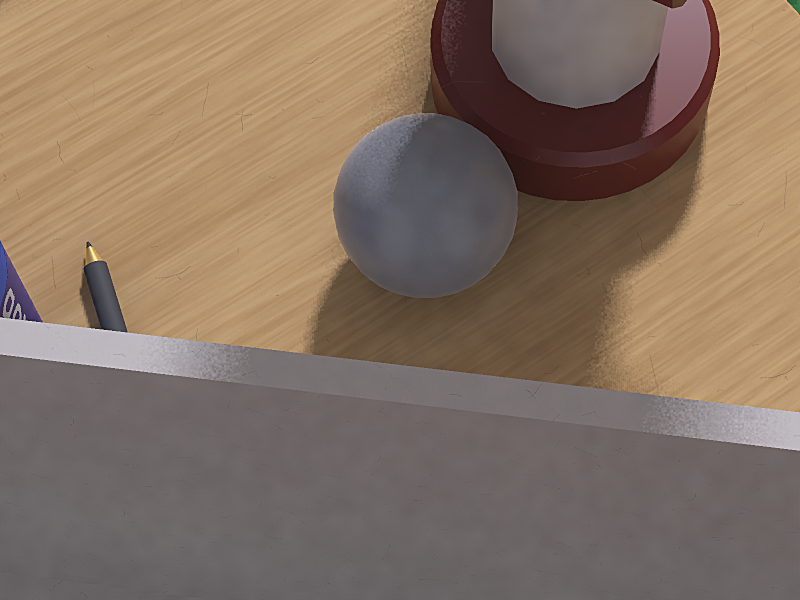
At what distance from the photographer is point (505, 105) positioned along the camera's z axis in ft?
2.189

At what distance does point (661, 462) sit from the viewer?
1.430 feet

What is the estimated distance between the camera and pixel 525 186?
0.682 metres

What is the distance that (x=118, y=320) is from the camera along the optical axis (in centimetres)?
66.5

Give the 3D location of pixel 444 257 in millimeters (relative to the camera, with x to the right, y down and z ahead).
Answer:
(15, -15, 627)

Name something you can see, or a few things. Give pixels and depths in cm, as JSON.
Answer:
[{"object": "ball", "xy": [425, 205], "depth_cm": 62.0}]

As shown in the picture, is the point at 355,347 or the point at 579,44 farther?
the point at 355,347

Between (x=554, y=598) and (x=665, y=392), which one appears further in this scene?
(x=665, y=392)

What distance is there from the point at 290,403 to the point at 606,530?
0.107 meters

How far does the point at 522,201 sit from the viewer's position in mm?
690

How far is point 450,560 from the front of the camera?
540mm

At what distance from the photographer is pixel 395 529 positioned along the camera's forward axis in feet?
1.701

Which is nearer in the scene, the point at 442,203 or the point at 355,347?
the point at 442,203

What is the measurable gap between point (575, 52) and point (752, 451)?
245mm

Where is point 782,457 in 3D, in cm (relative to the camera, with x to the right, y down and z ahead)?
(8.9, 3.7, 42.1)

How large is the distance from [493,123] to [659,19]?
7.1cm

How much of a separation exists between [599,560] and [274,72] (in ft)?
0.914

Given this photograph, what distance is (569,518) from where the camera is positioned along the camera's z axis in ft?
1.596
